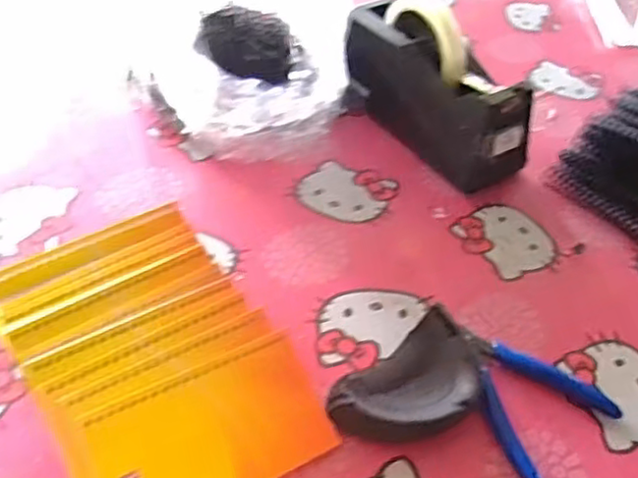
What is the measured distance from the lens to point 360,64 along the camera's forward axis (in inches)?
25.57

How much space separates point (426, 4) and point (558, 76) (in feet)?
0.770

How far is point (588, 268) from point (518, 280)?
63 mm

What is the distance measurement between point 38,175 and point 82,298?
0.205 metres

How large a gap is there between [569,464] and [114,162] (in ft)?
1.444

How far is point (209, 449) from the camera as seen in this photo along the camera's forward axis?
0.405 metres

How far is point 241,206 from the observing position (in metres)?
0.571

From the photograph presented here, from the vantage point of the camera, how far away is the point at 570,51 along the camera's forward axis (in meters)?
0.785

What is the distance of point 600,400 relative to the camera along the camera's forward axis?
0.440 m

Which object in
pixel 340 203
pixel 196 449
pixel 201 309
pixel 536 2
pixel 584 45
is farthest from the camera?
pixel 536 2

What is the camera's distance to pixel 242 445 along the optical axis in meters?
0.409

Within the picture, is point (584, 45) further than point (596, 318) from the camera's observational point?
Yes

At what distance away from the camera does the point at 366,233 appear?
0.557 meters

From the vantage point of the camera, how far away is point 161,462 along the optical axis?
39.5cm

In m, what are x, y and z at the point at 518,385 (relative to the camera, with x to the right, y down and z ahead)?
(0.134, 0.098, 0.449)

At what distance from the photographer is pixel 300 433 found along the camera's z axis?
16.42 inches

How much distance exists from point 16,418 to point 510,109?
1.373 feet

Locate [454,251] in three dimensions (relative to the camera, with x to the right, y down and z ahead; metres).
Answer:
(0.111, 0.010, 0.543)

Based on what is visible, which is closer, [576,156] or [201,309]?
[201,309]

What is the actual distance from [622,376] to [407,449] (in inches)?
6.47

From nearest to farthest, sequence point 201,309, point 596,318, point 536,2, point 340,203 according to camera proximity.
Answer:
point 201,309, point 596,318, point 340,203, point 536,2

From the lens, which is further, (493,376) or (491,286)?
(491,286)

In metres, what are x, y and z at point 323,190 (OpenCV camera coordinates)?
(0.005, -0.042, 0.590)
